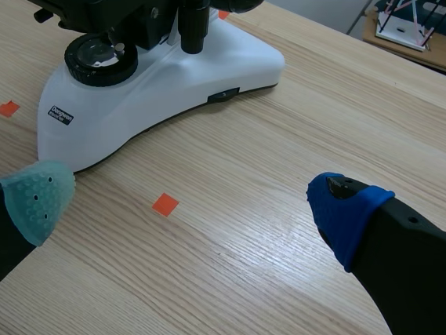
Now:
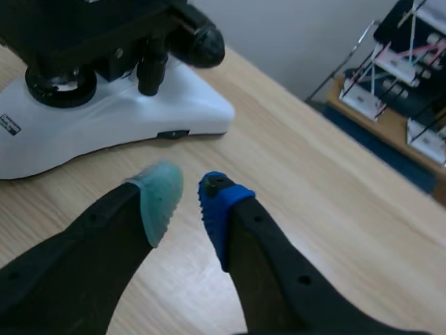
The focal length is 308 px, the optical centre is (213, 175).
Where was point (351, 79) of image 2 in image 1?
[386, 11]
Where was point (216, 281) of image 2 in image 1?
[308, 239]
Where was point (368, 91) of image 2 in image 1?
[409, 19]
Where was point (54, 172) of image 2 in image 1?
[113, 158]
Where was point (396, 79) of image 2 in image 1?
out of view
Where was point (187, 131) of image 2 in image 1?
[238, 89]
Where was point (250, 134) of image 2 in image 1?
[302, 81]
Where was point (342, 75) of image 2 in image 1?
[375, 9]
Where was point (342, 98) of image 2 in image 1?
[379, 33]
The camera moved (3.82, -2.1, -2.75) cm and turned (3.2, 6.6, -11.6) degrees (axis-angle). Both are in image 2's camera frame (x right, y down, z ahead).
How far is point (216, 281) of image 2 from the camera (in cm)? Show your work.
Match in image 1: (308, 239)
Lens distortion: small
Corrected for the turn = (308, 239) rotated by (-3.2, -6.6, 11.6) degrees = (255, 269)
Disparity in x = 255 − 216 = 39 px
Pixels from centre = 255 − 213 = 42 px
Depth = (focal length × move right − pixels from centre × move ahead) / disparity = (308 × 3.82 − 42 × (-2.75)) / 39 = (1176.56 − (-115.5)) / 39 = 1292.06 / 39 = 33.1 cm
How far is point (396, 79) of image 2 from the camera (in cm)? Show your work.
Match in image 1: out of view, so can't triangulate
Estimated depth ≈ 111.9 cm
